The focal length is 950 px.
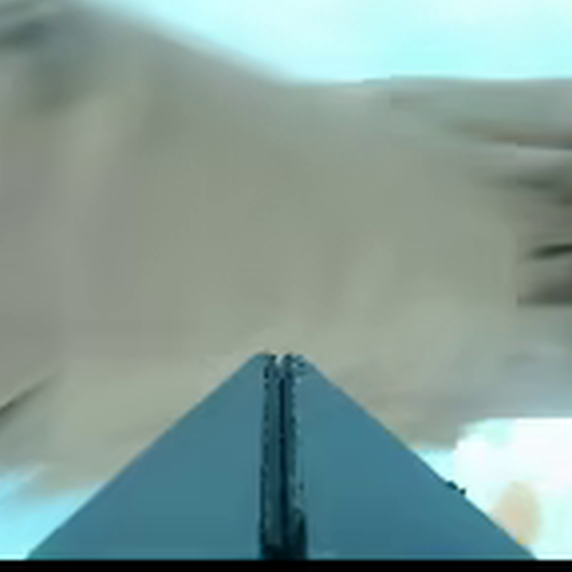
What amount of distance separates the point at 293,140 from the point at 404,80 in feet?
0.170

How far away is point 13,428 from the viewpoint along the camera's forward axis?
12.55 inches

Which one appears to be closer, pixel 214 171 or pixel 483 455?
pixel 214 171

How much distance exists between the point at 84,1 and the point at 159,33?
0.087ft

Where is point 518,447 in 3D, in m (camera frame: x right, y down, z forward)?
(0.101, 0.070, 0.412)

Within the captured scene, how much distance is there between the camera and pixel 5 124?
301mm

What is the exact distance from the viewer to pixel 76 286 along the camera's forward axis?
0.319 metres

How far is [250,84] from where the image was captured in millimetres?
332

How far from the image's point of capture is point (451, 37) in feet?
1.195

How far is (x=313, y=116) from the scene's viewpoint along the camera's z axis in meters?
0.343

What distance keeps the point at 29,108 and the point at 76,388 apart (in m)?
0.095

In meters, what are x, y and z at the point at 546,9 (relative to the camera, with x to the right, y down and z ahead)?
(0.106, -0.113, 0.380)

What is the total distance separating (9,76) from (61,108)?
1.9 centimetres

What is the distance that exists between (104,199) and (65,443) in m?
0.085

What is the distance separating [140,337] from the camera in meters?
0.330

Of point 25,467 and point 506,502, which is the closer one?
point 25,467

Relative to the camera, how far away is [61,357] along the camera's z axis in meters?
0.321

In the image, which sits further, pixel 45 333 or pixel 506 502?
pixel 506 502

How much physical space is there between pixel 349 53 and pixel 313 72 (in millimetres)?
17

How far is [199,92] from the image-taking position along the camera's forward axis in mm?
325

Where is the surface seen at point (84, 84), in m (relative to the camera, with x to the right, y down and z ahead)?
(-0.066, -0.066, 0.308)
